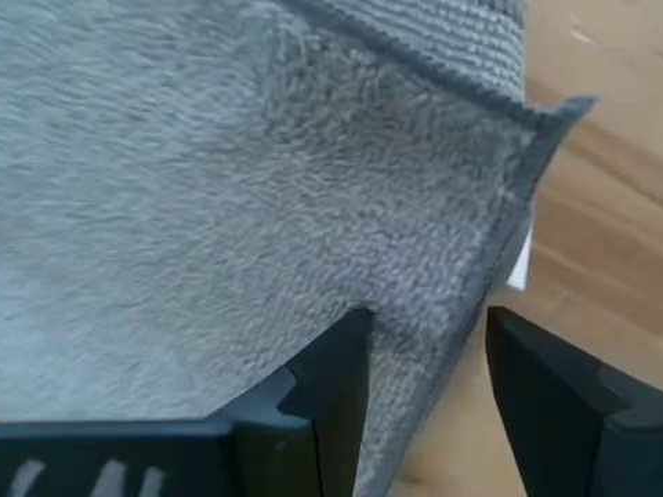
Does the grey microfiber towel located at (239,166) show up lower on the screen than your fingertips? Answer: No.
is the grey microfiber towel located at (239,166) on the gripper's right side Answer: no
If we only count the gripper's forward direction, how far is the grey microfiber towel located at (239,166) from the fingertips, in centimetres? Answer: The grey microfiber towel located at (239,166) is 1.3 cm ahead.
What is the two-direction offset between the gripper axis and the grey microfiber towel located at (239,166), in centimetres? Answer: To line the gripper up with the grey microfiber towel located at (239,166) in its own frame, it should move 4.6 cm left and 3.7 cm up.
